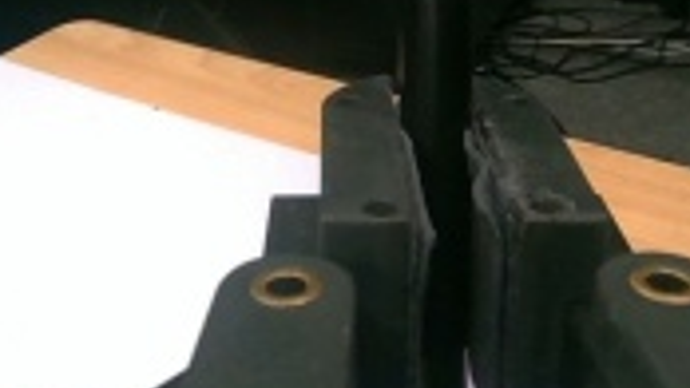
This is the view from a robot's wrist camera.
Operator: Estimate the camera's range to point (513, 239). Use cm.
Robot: 7.9
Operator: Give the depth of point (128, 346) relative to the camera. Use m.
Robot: 0.354
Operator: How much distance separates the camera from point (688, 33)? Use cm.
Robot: 192.2
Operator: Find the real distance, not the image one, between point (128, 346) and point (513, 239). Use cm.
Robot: 29.9
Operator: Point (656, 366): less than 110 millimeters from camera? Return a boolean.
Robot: True
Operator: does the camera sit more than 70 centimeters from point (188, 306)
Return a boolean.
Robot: False
